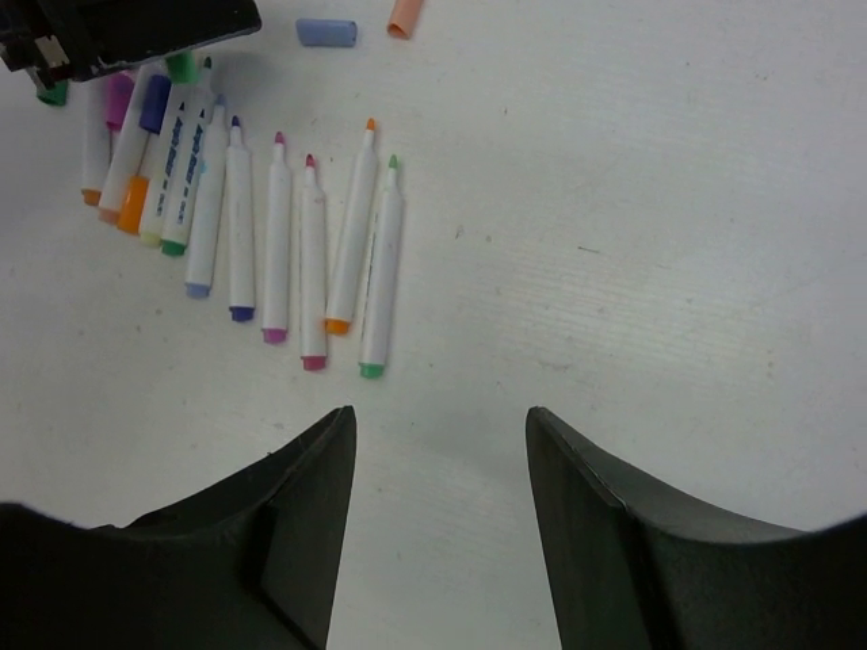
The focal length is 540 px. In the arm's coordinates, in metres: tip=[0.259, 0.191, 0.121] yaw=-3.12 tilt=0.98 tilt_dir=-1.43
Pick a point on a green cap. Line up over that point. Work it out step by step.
Green cap: pixel (52, 100)
Going straight down, the gripper lands at: (483, 391)
Gap right in the picture ≈ -0.251 m
Gap up in the picture ≈ 0.169 m
Picture right, in the arm's axes = (cos(yaw), sin(yaw)) = (cos(-3.12), sin(-3.12)) = (-1.000, -0.022)
Picture up, in the arm's axes = (-sin(yaw), cos(yaw)) = (0.022, -1.000)
Move = gap right × picture right + gap up × picture up = -0.251 × (-1.000, -0.022) + 0.169 × (0.022, -1.000) = (0.255, -0.163) m
Target = tip + move = (0.259, 0.191) + (0.255, -0.163) = (0.514, 0.028) m
Length of the move = √(0.255² + (-0.163)²) = 0.303 m
Lined up before moving (within 0.02 m)? 0.303 ≥ 0.02, so no
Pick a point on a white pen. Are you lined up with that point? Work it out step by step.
White pen: pixel (354, 236)
Going straight down, the gripper lands at: (483, 391)
Gap right in the picture ≈ -0.064 m
Gap up in the picture ≈ 0.078 m
Picture right, in the arm's axes = (cos(yaw), sin(yaw)) = (cos(-3.12), sin(-3.12)) = (-1.000, -0.022)
Picture up, in the arm's axes = (-sin(yaw), cos(yaw)) = (0.022, -1.000)
Move = gap right × picture right + gap up × picture up = -0.064 × (-1.000, -0.022) + 0.078 × (0.022, -1.000) = (0.066, -0.077) m
Target = tip + move = (0.259, 0.191) + (0.066, -0.077) = (0.325, 0.114) m
Length of the move = √(0.066² + (-0.077)²) = 0.101 m
Lined up (within 0.02 m)? 0.101 ≥ 0.02, so no
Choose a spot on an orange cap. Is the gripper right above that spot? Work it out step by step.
Orange cap: pixel (137, 190)
Going straight down, the gripper lands at: (483, 391)
Gap right in the picture ≈ -0.190 m
Gap up in the picture ≈ 0.110 m
Picture right, in the arm's axes = (cos(yaw), sin(yaw)) = (cos(-3.12), sin(-3.12)) = (-1.000, -0.022)
Picture up, in the arm's axes = (-sin(yaw), cos(yaw)) = (0.022, -1.000)
Move = gap right × picture right + gap up × picture up = -0.190 × (-1.000, -0.022) + 0.110 × (0.022, -1.000) = (0.192, -0.106) m
Target = tip + move = (0.259, 0.191) + (0.192, -0.106) = (0.451, 0.085) m
Length of the move = √(0.192² + (-0.106)²) = 0.219 m
Lined up (within 0.02 m)? 0.219 ≥ 0.02, so no
